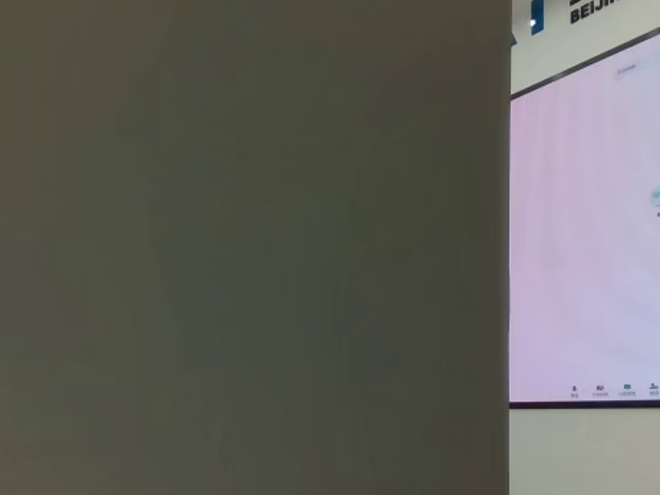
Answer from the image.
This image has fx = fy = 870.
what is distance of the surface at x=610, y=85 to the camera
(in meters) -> About 5.530 m.
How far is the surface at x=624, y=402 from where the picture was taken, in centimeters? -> About 565.3 cm.
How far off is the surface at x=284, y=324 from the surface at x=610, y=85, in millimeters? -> About 5440 mm.
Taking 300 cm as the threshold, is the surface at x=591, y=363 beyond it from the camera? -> Yes.
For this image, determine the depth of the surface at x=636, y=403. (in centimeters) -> About 557.2 cm.
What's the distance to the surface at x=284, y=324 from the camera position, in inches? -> About 19.9 in.
